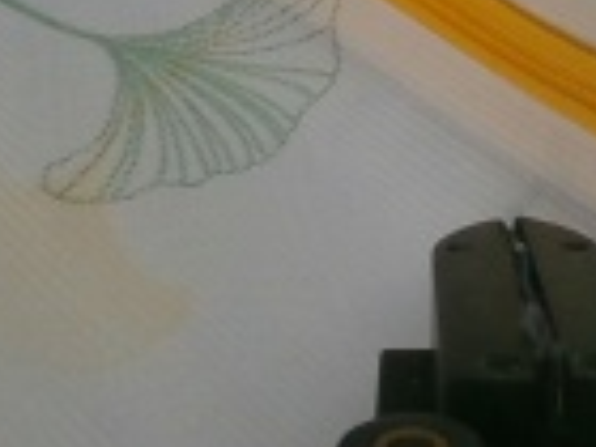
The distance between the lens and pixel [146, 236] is 141 millimeters.
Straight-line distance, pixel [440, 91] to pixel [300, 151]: 22 millimeters.
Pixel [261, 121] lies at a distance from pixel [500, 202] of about 40 millimeters.
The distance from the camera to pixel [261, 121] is 142 millimeters.
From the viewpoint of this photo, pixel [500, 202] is 123 millimeters away.
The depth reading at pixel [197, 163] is 143 millimeters.
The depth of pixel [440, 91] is 133 millimeters.
